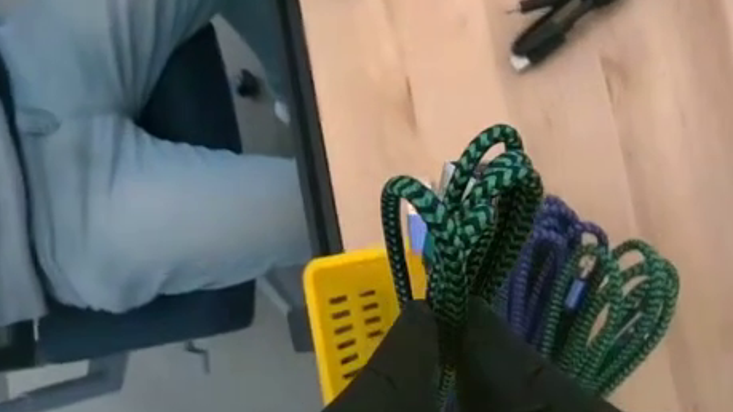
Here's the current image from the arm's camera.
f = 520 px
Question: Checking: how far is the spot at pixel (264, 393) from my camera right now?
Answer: ~118.7 centimetres

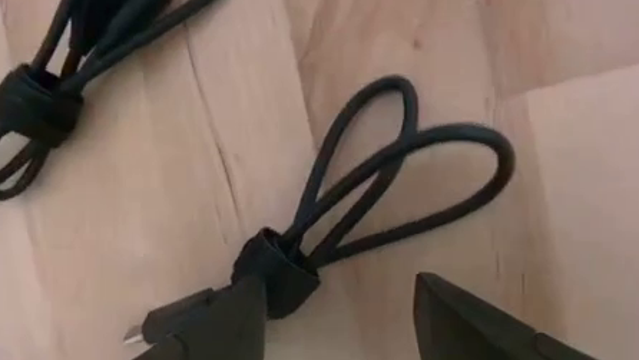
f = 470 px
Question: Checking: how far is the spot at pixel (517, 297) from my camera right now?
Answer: ~11.3 centimetres

